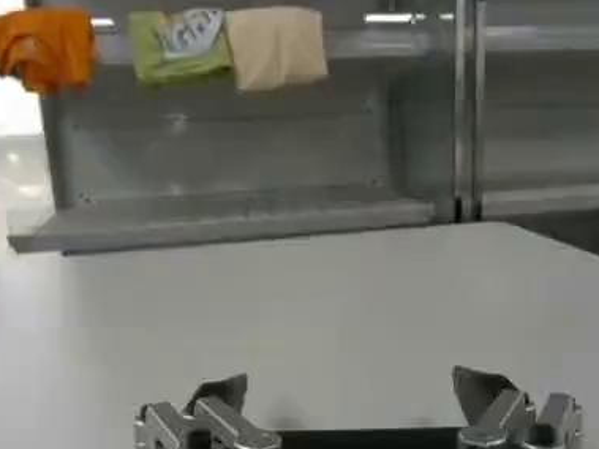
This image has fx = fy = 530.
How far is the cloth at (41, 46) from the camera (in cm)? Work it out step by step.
Physical size ≈ 15.3 cm
Endpoints: (41, 8), (41, 92)
Size in pixels = 92 - 8 = 84 px
Distance from the camera = focal length * physical size / size in pixels = 530 * 15.3 / 84 = 96.5 cm
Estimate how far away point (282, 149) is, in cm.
146.6
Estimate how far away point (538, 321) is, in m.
0.338
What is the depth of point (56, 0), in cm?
132.8
